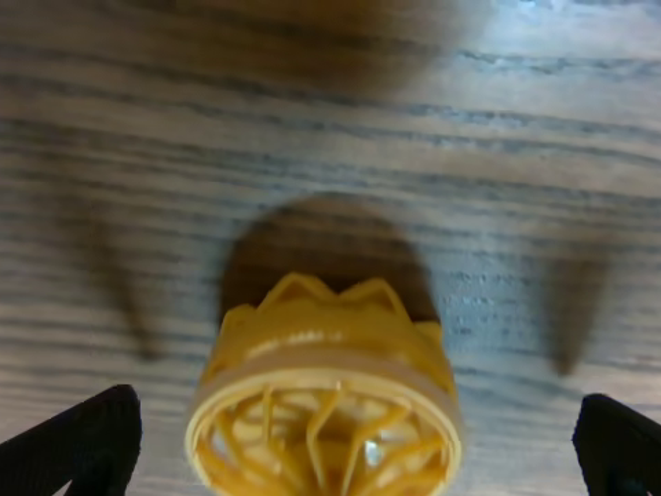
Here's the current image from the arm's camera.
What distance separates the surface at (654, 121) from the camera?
6.5cm
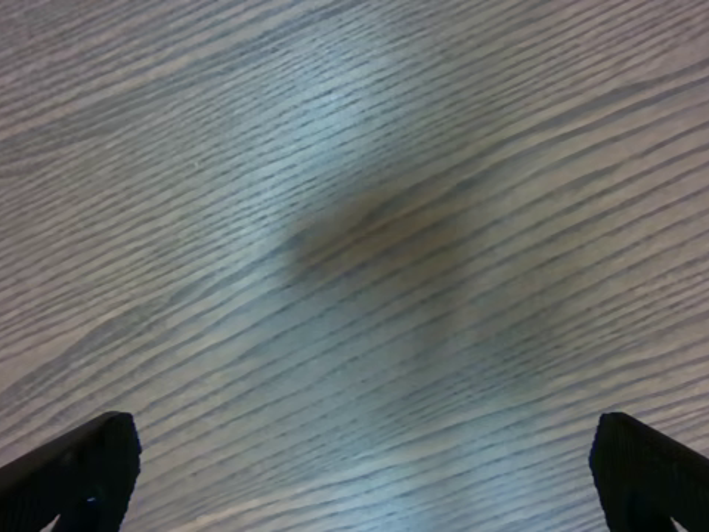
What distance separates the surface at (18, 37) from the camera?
21.2cm
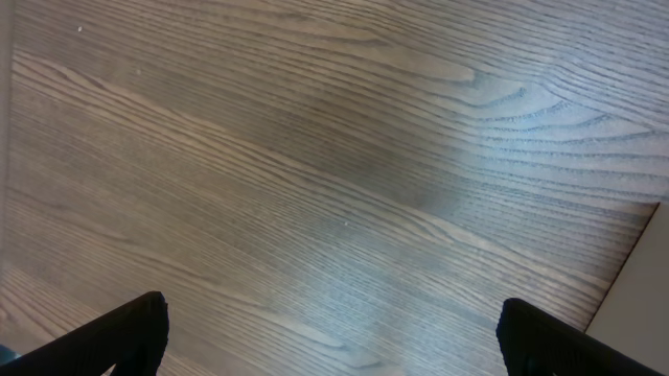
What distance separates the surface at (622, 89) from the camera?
24.3cm
